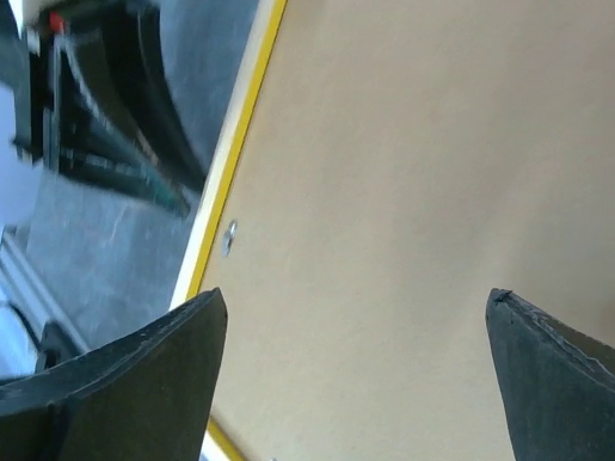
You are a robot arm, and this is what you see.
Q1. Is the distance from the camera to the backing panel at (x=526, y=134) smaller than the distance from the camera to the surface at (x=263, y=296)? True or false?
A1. True

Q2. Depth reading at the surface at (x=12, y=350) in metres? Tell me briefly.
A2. Maybe 0.643 metres.

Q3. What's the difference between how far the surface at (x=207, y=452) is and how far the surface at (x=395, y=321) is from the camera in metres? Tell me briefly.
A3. Roughly 0.091 metres farther from the camera.

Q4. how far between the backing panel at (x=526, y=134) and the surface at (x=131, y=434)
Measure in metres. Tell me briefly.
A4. Straight line: 0.180 metres.

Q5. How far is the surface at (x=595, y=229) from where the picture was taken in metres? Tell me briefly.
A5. Somewhere near 0.181 metres.

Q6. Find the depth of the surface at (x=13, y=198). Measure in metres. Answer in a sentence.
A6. The surface at (x=13, y=198) sits about 0.701 metres away.

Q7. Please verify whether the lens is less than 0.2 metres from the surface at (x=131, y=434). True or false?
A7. True

